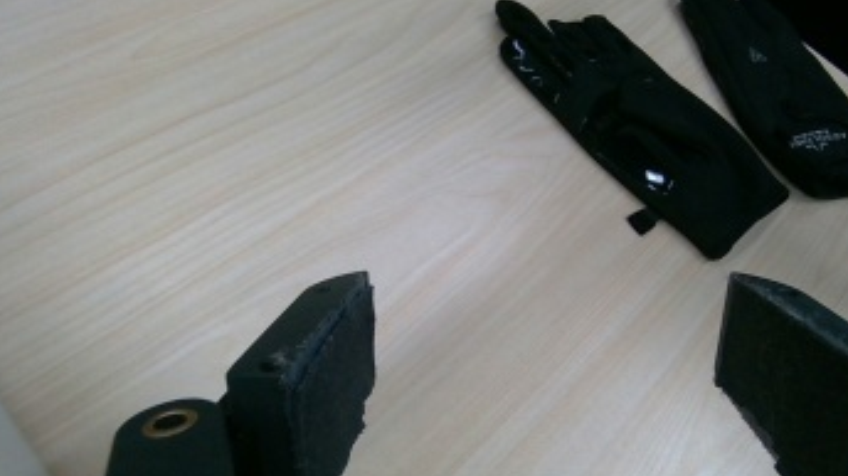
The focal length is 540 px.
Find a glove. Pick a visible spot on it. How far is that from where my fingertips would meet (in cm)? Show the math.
Where the fingertips would meet: pixel (546, 309), depth ~ 11.4 cm
Glove: pixel (664, 144), depth ~ 32.9 cm
Ahead = object depth - fingertip depth = 32.9 - 11.4 = 21.5 cm
Right of the fingertips ~ 9.1 cm
Down from the fingertips ~ -8.7 cm
Total distance = sqrt(ahead**2 + right**2 + down**2) = sqrt(21.5**2 + 9.1**2 + (-8.7)**2) = 24.9 cm
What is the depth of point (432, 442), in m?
0.233
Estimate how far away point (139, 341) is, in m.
0.224
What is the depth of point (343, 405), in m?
0.083
